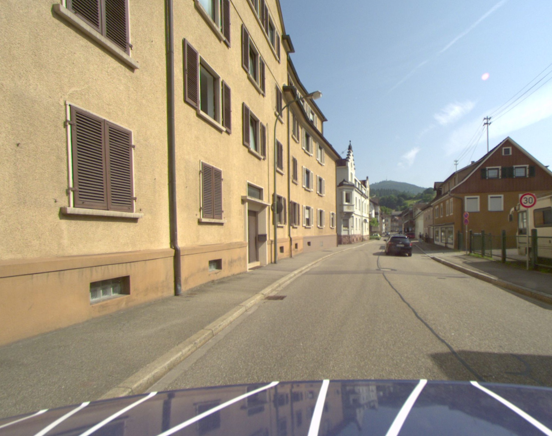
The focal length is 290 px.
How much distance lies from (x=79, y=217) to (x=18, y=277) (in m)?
1.14

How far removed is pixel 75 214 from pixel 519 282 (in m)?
11.3

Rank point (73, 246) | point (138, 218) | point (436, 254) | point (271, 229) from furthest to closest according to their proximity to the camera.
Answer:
point (436, 254)
point (271, 229)
point (138, 218)
point (73, 246)

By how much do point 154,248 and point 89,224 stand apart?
63.5 inches

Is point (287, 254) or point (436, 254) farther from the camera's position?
point (436, 254)

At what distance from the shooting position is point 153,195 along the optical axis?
21.7 ft

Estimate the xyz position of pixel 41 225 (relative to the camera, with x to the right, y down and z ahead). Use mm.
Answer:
(-3104, 131, 4565)

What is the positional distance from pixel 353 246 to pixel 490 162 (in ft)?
53.3

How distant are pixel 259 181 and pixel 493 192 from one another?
2155cm

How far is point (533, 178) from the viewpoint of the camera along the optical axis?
20926 millimetres

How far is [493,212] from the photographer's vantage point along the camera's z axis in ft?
72.1

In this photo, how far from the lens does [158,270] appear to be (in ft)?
21.4

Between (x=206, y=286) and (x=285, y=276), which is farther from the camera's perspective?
(x=285, y=276)

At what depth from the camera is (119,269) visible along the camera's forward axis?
5.58 meters

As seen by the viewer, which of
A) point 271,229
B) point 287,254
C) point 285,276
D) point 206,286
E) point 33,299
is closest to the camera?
point 33,299

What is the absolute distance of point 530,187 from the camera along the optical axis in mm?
21022

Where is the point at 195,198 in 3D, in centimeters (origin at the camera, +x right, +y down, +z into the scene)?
(-197, -48, 804)

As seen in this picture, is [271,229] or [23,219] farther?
[271,229]

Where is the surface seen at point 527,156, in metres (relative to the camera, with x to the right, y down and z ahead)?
(21.18, -5.29, 21.18)

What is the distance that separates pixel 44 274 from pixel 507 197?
28717 mm

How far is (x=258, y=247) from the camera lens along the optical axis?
12983mm

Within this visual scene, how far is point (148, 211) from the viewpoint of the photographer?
21.1ft

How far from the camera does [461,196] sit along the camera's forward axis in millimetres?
23085
